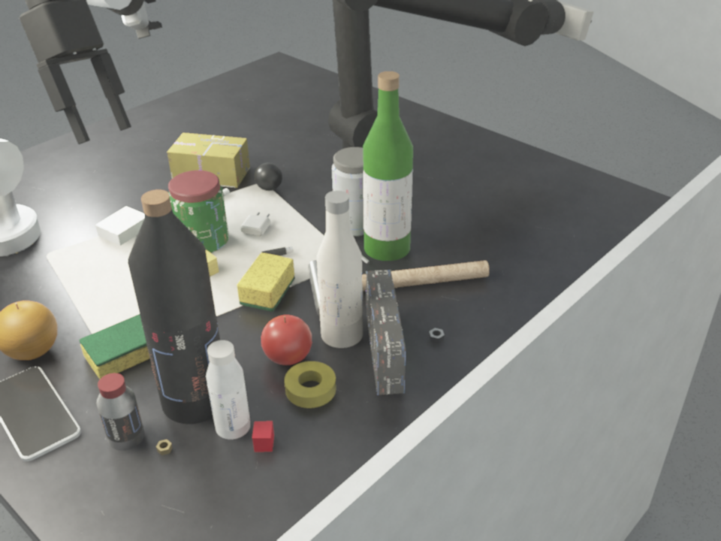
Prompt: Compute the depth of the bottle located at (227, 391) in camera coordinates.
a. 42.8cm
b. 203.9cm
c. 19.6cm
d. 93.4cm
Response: d

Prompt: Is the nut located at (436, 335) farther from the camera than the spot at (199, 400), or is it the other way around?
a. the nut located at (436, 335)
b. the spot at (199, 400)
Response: a

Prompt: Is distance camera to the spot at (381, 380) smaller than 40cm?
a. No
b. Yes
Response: a

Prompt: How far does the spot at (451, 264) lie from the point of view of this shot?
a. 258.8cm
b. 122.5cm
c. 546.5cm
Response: b

